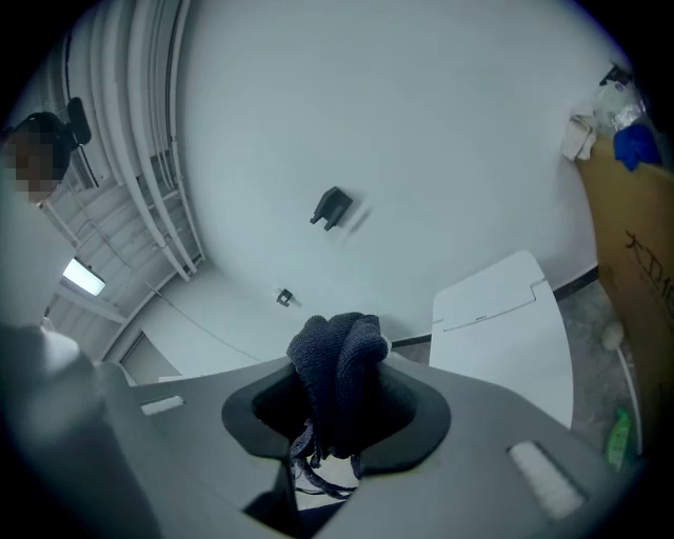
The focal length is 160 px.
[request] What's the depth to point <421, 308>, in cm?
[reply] Estimated at 89.6 cm.
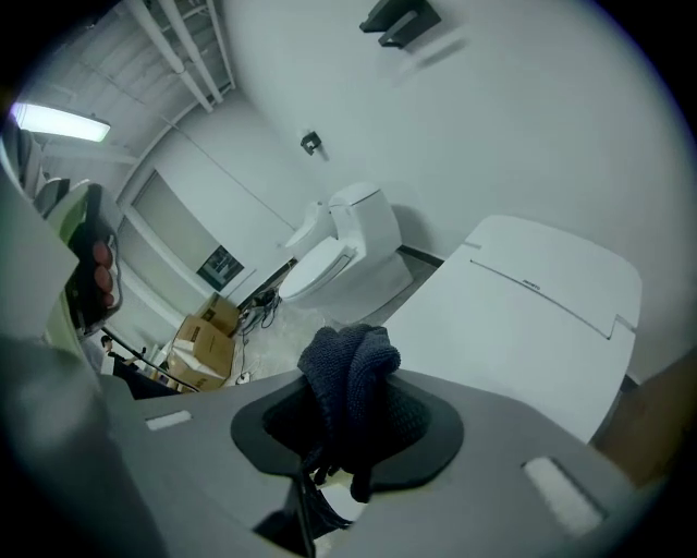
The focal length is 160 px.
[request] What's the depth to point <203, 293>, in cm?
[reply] Estimated at 218.4 cm.
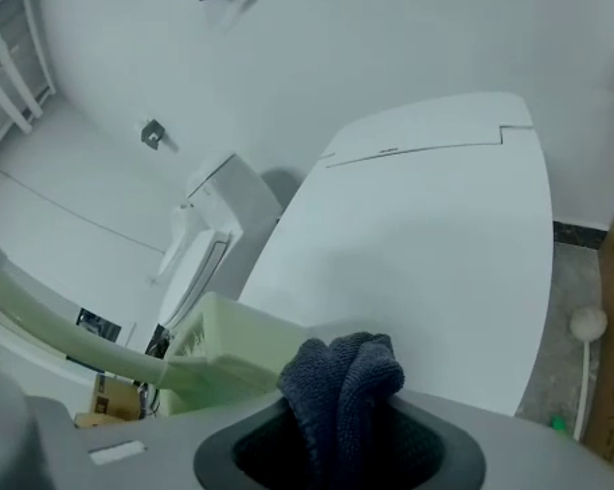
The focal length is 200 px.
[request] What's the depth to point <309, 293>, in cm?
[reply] Estimated at 23.4 cm.
